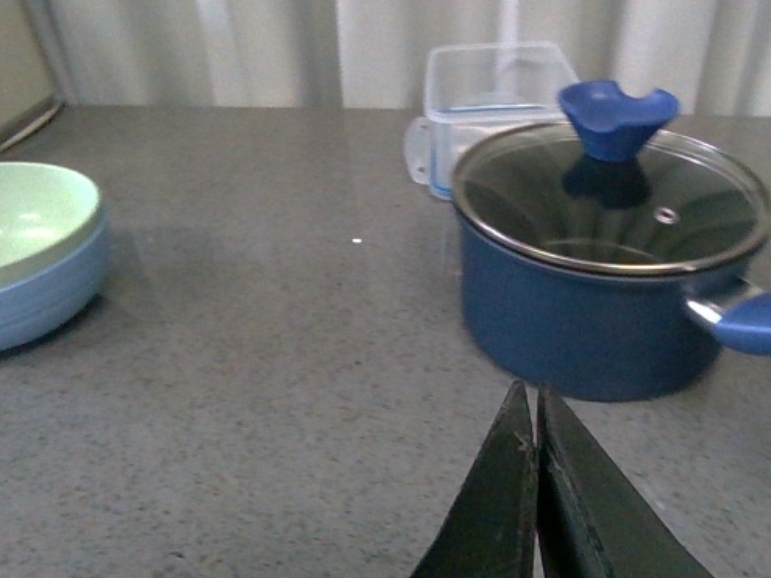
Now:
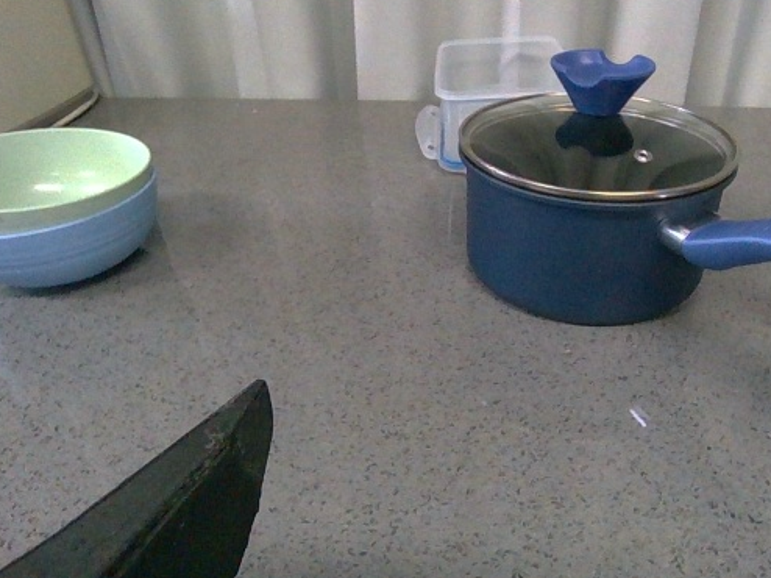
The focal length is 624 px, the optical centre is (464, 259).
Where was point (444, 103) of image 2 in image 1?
[435, 126]
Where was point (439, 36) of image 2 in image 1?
[430, 39]
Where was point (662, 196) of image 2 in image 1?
[690, 268]
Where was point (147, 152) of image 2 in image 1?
[96, 192]
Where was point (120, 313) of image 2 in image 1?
[65, 386]
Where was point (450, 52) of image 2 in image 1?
[442, 58]
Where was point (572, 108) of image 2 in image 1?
[580, 146]
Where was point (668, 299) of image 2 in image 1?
[690, 371]
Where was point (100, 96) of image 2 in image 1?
[63, 103]
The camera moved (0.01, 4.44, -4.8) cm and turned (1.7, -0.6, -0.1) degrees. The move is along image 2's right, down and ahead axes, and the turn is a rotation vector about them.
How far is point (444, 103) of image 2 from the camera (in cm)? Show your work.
In image 1: (435, 126)
Lens distortion: small
Without the rotation = (435, 126) rotated by (-1.7, 0.6, 0.1) degrees = (442, 145)
Shift in y = 145 - 103 = 42 px
Pixels from centre = 145 - 259 = -114 px
Depth = (focal length * move down - pixels from centre * move ahead) / shift = (624 * 4.44 - (-114) * (-4.8)) / 42 = (2770.56 - 547.2) / 42 = 2223.36 / 42 = 52.9 cm
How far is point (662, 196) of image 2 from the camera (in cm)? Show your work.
In image 1: (690, 268)
Lens distortion: small
Without the rotation = (690, 268) rotated by (-1.7, 0.6, 0.1) degrees = (698, 287)
Shift in y = 287 - 196 = 91 px
Pixels from centre = 287 - 259 = 28 px
Depth = (focal length * move down - pixels from centre * move ahead) / shift = (624 * 4.44 - 28 * (-4.8)) / 91 = (2770.56 - (-134.4)) / 91 = 2904.96 / 91 = 31.9 cm
